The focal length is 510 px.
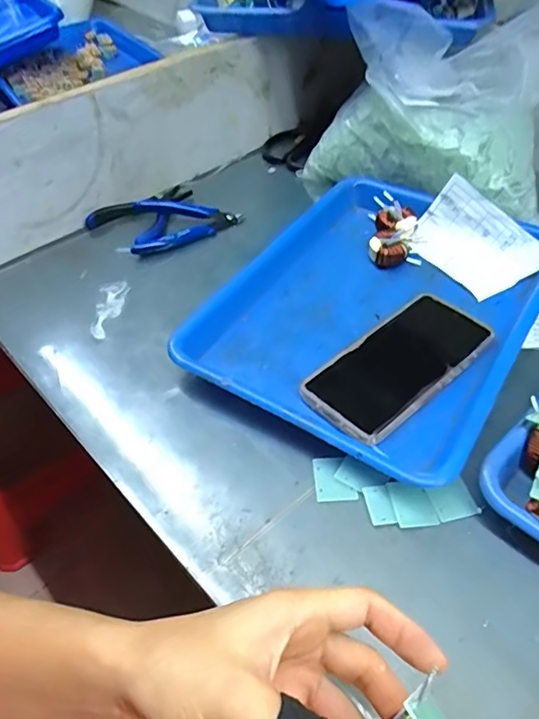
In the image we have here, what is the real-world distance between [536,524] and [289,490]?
0.162m

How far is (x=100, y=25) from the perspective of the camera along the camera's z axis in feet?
3.188

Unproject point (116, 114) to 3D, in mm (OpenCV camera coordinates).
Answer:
(-155, -243, 550)

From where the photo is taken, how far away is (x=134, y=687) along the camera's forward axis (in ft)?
0.618

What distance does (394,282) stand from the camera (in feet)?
1.698

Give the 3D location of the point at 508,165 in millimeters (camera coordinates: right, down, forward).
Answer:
(249, -198, 559)

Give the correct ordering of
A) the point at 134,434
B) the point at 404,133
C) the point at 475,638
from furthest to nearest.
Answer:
the point at 404,133 > the point at 134,434 > the point at 475,638

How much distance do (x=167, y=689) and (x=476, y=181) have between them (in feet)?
1.801

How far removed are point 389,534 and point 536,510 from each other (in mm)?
95

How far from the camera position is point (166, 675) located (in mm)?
187

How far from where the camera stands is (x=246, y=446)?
388 mm

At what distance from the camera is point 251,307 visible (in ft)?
1.598

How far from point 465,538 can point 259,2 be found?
0.604 m

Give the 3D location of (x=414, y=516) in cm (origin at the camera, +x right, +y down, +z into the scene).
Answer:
(10.0, 10.9, 34.1)

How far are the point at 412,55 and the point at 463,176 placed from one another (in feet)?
0.450

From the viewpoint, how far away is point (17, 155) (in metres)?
0.513

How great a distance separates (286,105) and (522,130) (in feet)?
0.979

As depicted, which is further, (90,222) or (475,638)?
(90,222)

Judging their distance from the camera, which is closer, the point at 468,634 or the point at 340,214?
the point at 468,634

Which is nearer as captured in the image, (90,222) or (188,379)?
(188,379)

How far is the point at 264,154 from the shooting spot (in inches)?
27.74

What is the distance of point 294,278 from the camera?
51.7cm

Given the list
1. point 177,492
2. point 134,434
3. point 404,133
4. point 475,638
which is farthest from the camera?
point 404,133
